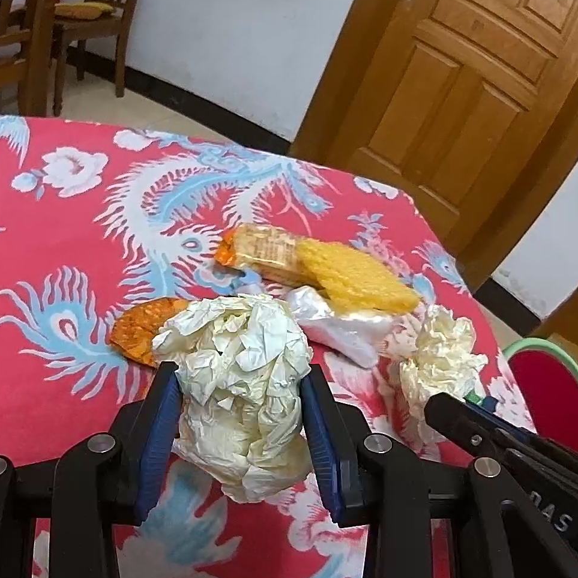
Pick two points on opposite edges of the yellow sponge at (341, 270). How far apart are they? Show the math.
True span ~ 6.9 cm
Opposite edges: (305, 239), (388, 312)
Apparent span = sqrt((388 - 305)**2 + (312 - 239)**2) = 111 px
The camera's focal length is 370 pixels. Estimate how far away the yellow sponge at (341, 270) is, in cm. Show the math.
Distance = focal length * true span / apparent span = 370 * 6.9 / 111 = 23.0 cm
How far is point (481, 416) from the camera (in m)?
0.14
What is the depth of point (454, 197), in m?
1.39
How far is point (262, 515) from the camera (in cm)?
14.8
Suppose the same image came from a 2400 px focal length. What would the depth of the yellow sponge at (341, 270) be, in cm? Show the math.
Distance = focal length * true span / apparent span = 2400 * 6.9 / 111 = 149.2 cm
